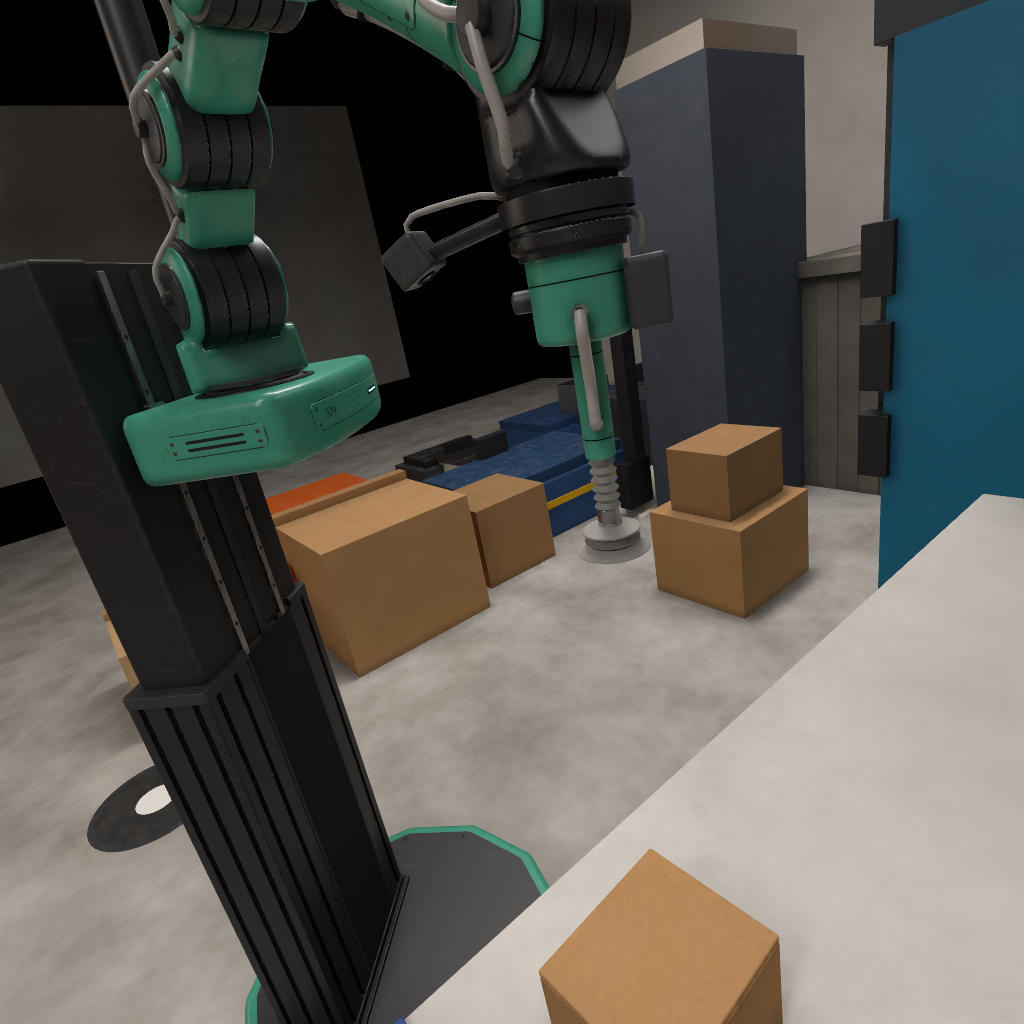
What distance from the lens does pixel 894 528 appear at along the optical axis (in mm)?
1602

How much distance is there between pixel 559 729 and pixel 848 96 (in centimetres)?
488.8

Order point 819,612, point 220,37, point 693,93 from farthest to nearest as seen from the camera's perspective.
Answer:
point 693,93
point 819,612
point 220,37

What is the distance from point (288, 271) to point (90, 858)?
30.886ft

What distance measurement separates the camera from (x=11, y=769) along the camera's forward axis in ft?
7.213

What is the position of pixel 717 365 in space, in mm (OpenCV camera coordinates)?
(900, -642, 2712)

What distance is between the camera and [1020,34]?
1116 mm

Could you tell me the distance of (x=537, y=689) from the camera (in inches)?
82.05

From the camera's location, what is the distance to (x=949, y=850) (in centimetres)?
56.0

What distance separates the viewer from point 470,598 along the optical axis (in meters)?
2.599

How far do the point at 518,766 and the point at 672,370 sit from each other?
6.376 ft

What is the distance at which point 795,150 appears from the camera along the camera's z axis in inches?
107.60

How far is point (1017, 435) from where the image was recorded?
1.329 m

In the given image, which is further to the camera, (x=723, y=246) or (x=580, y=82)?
(x=723, y=246)

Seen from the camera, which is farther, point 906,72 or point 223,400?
point 906,72

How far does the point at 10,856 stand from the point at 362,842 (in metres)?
1.485

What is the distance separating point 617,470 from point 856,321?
1279 millimetres

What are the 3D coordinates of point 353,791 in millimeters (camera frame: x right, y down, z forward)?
(-267, 470, 1042)

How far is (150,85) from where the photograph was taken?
0.520 meters

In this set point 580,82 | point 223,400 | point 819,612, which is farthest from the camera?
point 819,612

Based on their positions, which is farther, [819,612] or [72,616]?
[72,616]

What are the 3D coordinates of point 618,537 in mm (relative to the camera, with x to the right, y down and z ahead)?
(63, 15, 365)

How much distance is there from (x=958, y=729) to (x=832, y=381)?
2688 mm
